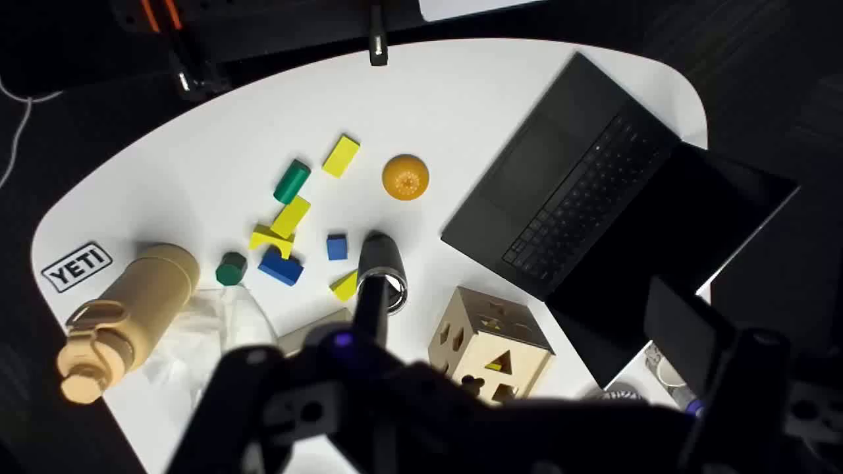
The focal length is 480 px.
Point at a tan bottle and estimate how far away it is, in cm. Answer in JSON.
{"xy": [149, 303], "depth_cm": 62.8}
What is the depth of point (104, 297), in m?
0.62
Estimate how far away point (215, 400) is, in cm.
9.4
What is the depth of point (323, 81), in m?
0.69
